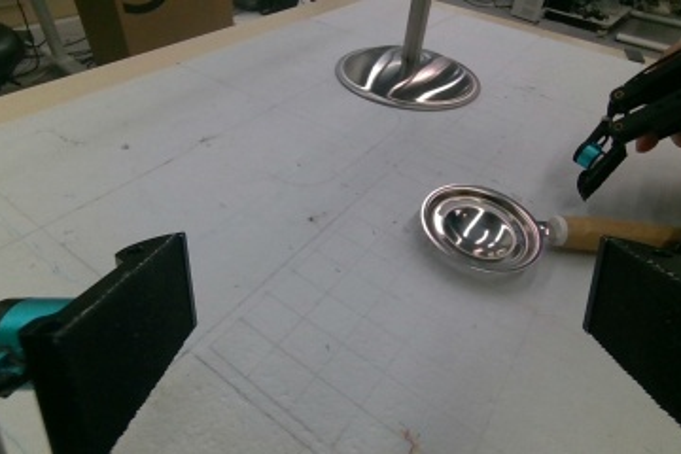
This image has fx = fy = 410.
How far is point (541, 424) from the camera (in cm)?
17.2
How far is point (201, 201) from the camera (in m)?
0.26
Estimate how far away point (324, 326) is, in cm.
19.9
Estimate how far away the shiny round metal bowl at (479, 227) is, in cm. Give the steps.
True span ≈ 7.5 cm
Edge pixels: (420, 217), (542, 241)
Span in the image = √((542 - 420)² + (241 - 217)²) = 124 px
Depth = focal length · true span / span in the image = 410 · 7.5 / 124 = 24.8 cm
